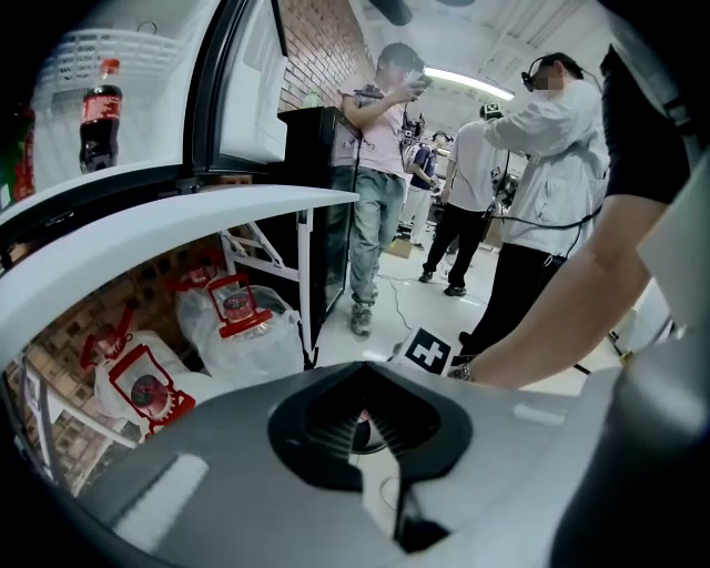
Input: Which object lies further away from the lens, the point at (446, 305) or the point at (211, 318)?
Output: point at (446, 305)
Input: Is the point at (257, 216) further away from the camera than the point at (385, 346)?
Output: no
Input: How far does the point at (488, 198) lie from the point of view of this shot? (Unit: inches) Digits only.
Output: 41.7
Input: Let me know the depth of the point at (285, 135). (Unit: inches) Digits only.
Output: 15.9
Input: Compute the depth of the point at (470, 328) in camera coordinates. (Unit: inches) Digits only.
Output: 46.7
